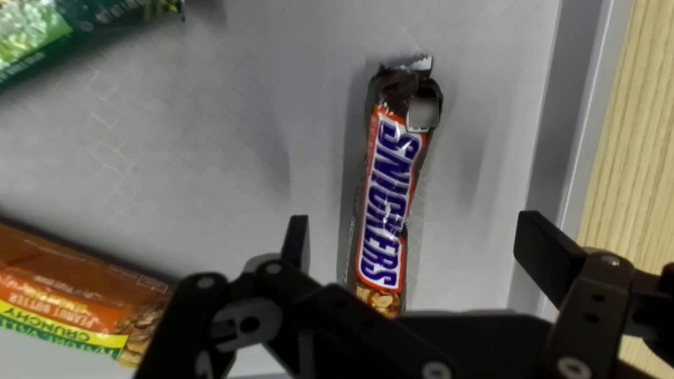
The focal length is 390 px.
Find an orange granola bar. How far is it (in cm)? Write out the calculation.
Position in the image: (63, 300)
Edge pixels: (55, 342), (86, 254)
Apparent size = sqrt((86 - 55)^2 + (342 - 254)^2) = 93 px
Actual size ≈ 4.1 cm
Depth = focal length * actual size / apparent size = 390 * 4.1 / 93 = 17.2 cm
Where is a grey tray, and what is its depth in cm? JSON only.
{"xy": [158, 158], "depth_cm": 17.5}
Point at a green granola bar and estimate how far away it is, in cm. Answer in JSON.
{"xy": [31, 42], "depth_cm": 13.1}
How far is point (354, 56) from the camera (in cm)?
16.6
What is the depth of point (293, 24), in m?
0.16
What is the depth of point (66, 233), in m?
0.18
